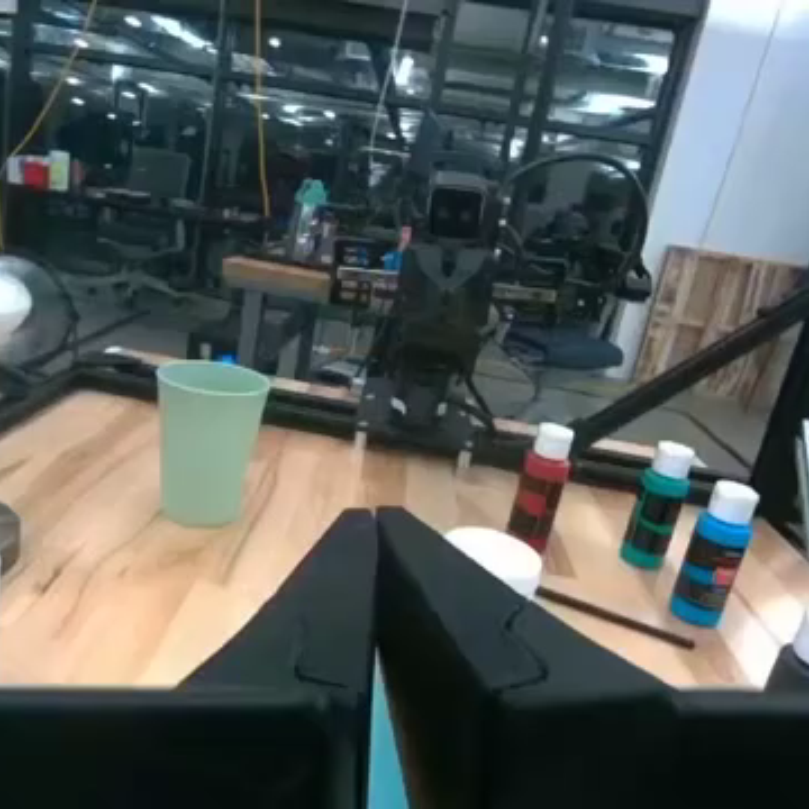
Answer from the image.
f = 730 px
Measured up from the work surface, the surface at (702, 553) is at 0.052 meters.
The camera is 0.263 meters above the work surface.
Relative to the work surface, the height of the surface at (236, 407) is 0.097 meters.
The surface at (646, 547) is 0.016 meters above the work surface.
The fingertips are 0.212 meters off the work surface.
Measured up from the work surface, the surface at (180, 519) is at 0.000 meters.
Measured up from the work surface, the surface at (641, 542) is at 0.019 meters.
